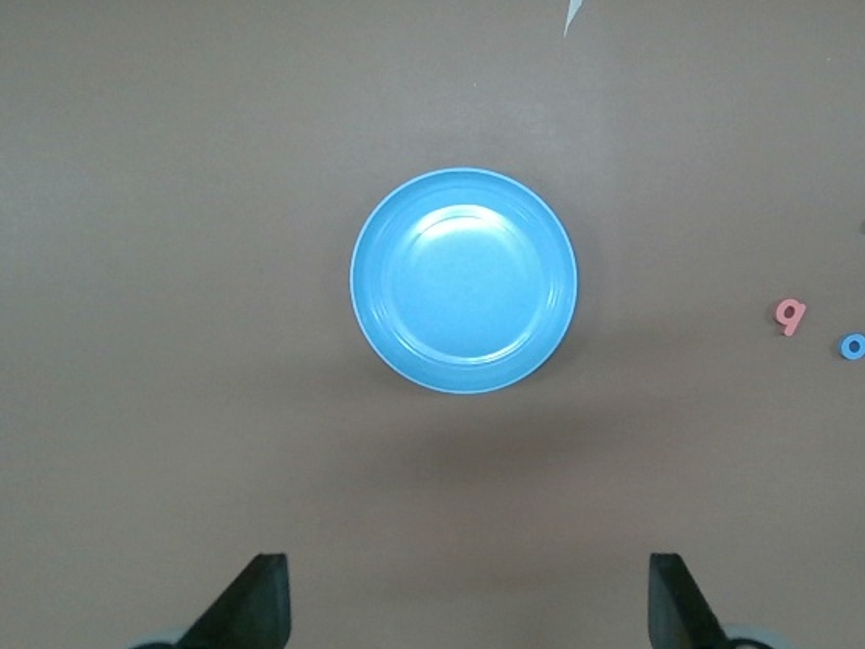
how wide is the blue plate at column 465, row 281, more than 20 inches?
No.
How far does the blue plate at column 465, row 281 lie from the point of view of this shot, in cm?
Around 55.0 centimetres.
